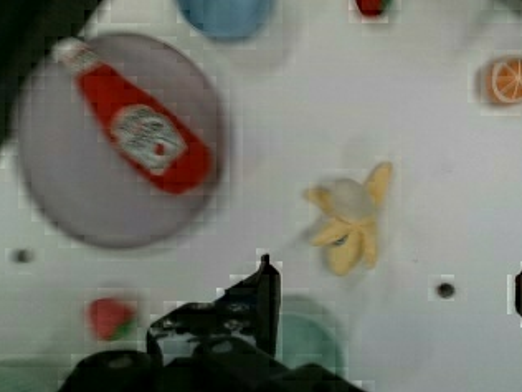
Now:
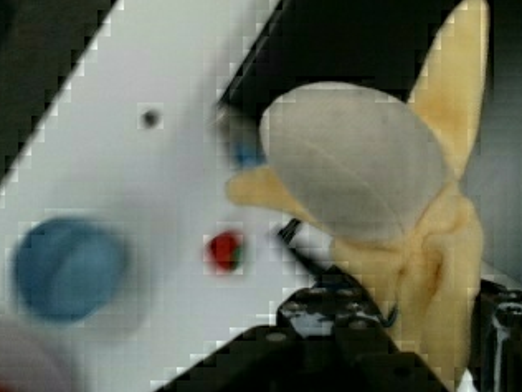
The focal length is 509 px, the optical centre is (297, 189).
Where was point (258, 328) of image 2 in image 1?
on the gripper
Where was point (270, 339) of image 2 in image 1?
on the gripper
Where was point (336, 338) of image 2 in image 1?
on the gripper
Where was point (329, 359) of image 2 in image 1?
on the gripper
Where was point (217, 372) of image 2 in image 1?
on the gripper
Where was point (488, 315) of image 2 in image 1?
on the gripper
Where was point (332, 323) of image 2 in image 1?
on the gripper
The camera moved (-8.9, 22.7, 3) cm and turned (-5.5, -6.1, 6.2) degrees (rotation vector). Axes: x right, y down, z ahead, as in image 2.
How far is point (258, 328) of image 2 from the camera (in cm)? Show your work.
In image 1: it moves with the camera, so can't triangulate
Estimated depth ≈ 11.1 cm
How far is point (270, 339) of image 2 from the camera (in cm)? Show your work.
In image 1: it moves with the camera, so can't triangulate
Estimated depth ≈ 10.4 cm
